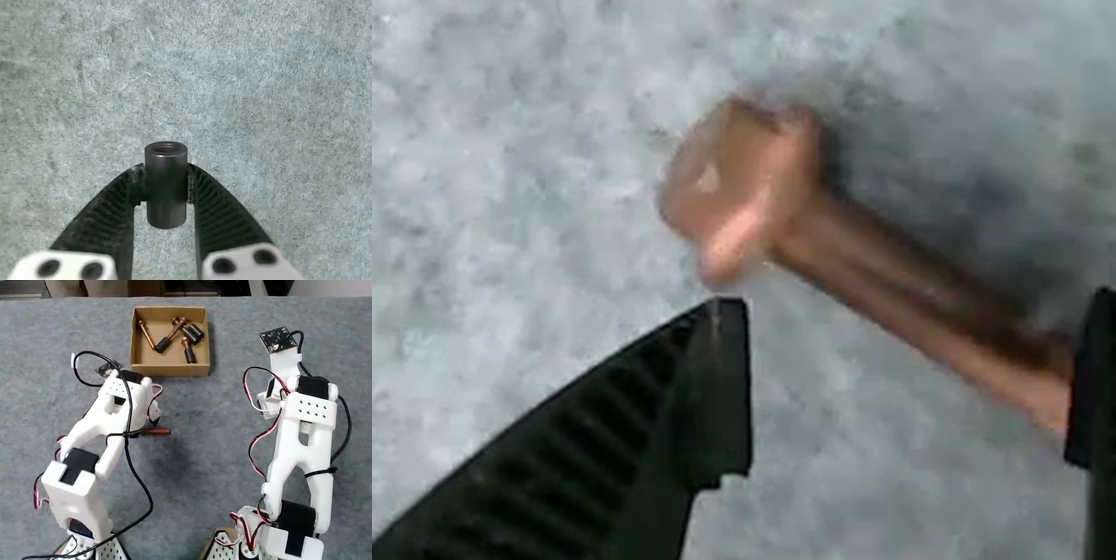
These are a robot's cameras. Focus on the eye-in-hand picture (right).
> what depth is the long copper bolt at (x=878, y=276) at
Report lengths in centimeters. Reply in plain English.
I'd estimate 12.3 cm.
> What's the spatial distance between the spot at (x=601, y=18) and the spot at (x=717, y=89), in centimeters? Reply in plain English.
That's roughly 1.4 cm.
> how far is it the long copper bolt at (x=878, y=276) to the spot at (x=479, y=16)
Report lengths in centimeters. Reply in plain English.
Looks like 4.9 cm.
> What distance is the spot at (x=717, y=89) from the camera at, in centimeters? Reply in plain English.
The camera is 12.1 cm from the spot at (x=717, y=89).
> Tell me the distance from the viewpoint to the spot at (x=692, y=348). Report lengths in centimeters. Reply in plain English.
Around 12.0 cm.
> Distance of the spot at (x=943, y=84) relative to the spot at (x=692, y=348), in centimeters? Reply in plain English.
Estimated: 3.7 cm.
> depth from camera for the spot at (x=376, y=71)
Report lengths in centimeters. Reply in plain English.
Close to 12.4 cm.
